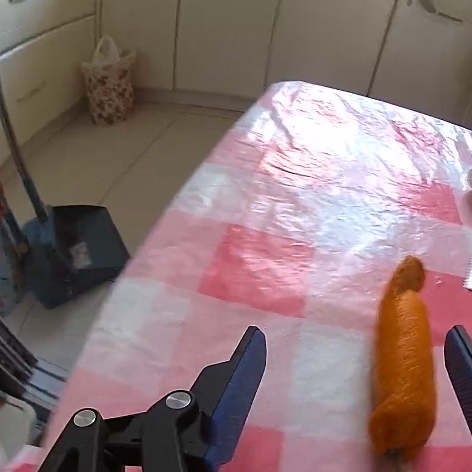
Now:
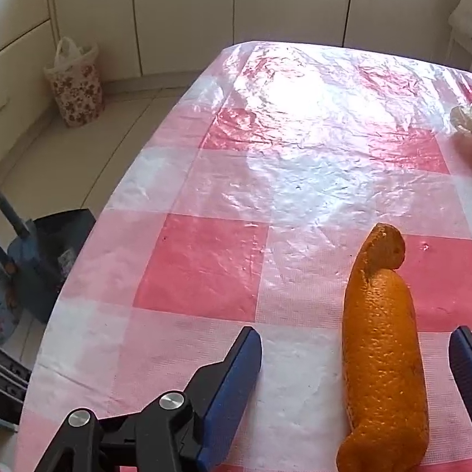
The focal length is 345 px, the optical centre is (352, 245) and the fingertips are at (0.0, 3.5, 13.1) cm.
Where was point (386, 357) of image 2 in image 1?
[411, 350]
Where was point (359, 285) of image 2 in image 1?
[391, 298]
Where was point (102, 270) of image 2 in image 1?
[167, 258]
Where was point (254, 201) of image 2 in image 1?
[303, 225]
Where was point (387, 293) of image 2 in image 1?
[412, 306]
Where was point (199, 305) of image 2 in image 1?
[256, 300]
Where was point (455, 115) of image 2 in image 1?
[471, 175]
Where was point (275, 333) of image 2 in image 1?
[317, 329]
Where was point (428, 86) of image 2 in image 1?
[451, 146]
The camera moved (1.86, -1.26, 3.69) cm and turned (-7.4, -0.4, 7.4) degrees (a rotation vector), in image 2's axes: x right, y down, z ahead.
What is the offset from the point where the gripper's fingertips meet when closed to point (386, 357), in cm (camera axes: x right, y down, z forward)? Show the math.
Match in image 1: (411, 350)
Lens distortion: small
With the camera's turn undone = (411, 350) rotated by (7.4, 0.4, -7.4) degrees = (422, 295)
Shift in y = 295 - 357 = -62 px
Pixels from centre = 295 - 245 = 50 px
Depth = (focal length * move down - pixels from centre * move ahead) / shift = (345 * (-1.26) - 50 * 3.69) / (-62) = (-434.7 - 184.5) / (-62) = -619.2 / (-62) = 10.0 cm
Right of the camera ~ 1.0 cm
Down from the camera ~ 3.4 cm
Offset = (right, down, depth) - fingertips = (1.0, 3.4, 10.0) - (0.0, 3.5, 13.1) = (1.0, -0.1, -3.1) cm
If I closed now, would that point be between the fingertips? maybe
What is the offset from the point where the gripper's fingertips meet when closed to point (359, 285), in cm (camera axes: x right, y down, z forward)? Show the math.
Match in image 1: (391, 298)
Lens distortion: small
With the camera's turn undone = (391, 298) rotated by (7.4, 0.4, -7.4) degrees = (397, 248)
Shift in x = 397 - 359 = 38 px
Pixels from centre = 397 - 352 = 45 px
Depth = (focal length * move right - pixels from centre * move ahead) / shift = (345 * 1.86 - 45 * 3.69) / 38 = (641.7 - 166.05) / 38 = 475.65 / 38 = 12.5 cm
Right of the camera = (x - centre x) * depth / focal length = (359 - 352) * 12.5 / 345 = 0.3 cm
Down from the camera = (y - centre y) * depth / focal length = (285 - 245) * 12.5 / 345 = 1.4 cm
Offset = (right, down, depth) - fingertips = (0.3, 1.4, 12.5) - (0.0, 3.5, 13.1) = (0.3, -2.1, -0.6) cm
If I closed now, would that point be between the fingertips? no
